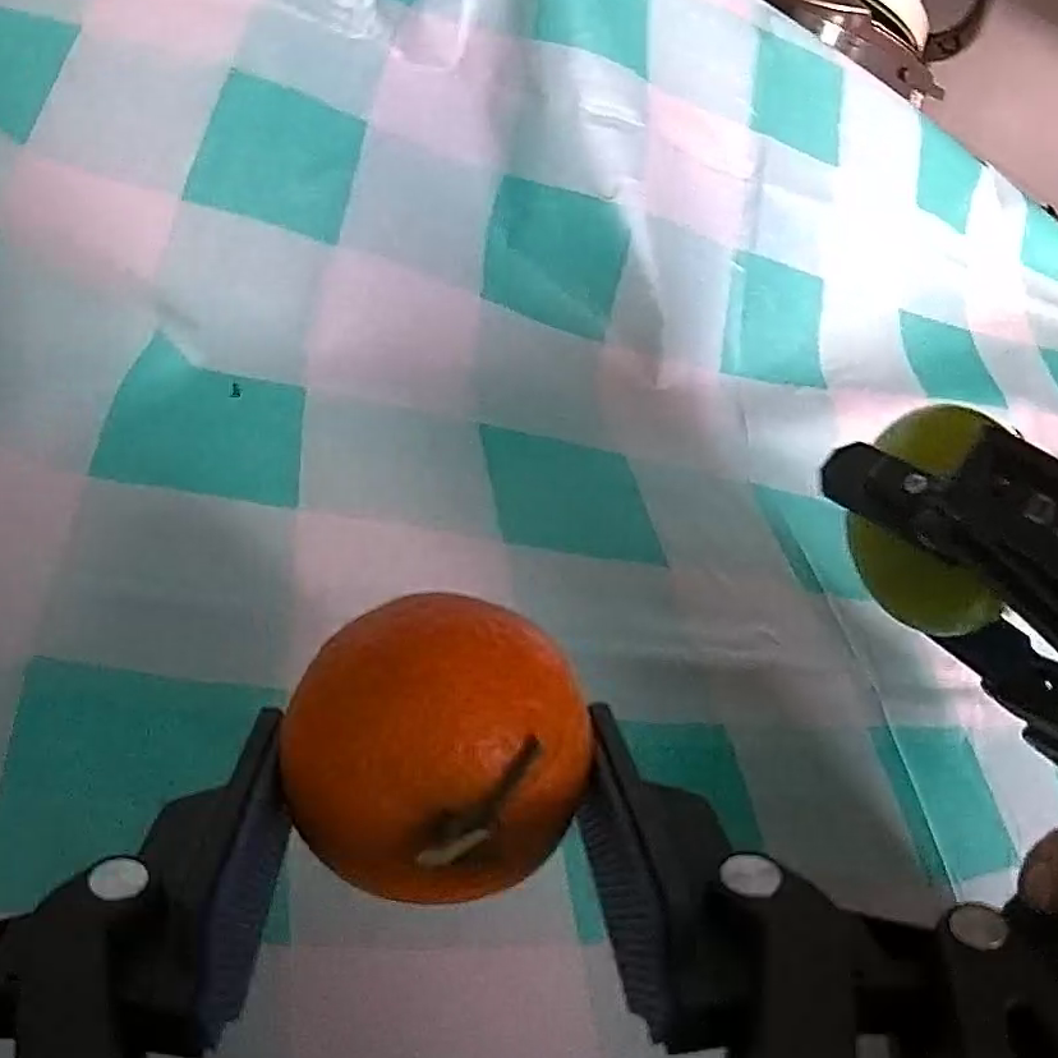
### Is the breadth of the orange fruit at column 438, row 730 smaller than 6.5 cm? True or false?
true

### Pick the farther one: the green fruit at column 935, row 597 or the orange fruit at column 438, row 730.
the green fruit

